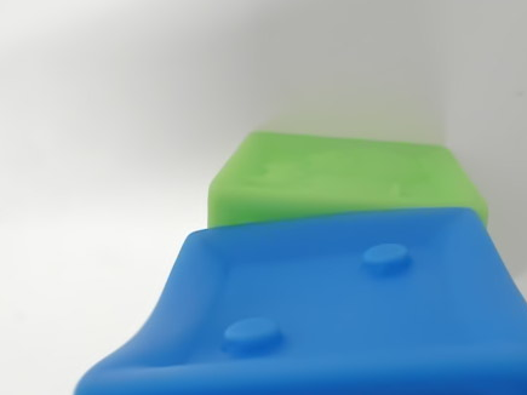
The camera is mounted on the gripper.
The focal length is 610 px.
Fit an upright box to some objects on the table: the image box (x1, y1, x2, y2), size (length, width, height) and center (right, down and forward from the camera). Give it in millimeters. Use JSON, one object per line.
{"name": "green plastic block", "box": [208, 132, 487, 227], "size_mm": [52, 8, 52], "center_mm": [20, -7, 137]}

